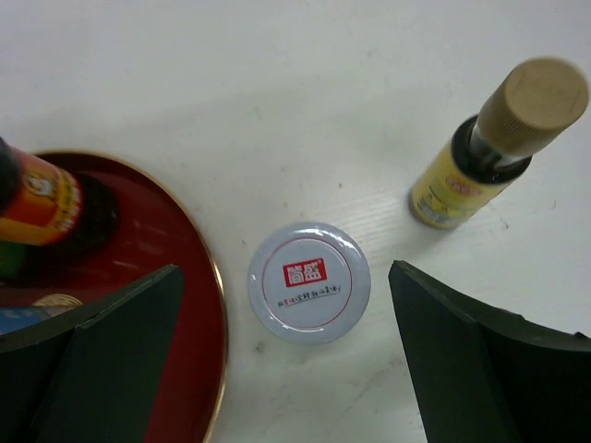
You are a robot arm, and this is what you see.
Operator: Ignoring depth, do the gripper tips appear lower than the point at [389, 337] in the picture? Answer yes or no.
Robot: no
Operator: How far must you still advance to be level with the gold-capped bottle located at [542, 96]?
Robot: 32 millimetres
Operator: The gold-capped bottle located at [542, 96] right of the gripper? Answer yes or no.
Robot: yes
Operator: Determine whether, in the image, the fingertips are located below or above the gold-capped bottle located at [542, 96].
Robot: below
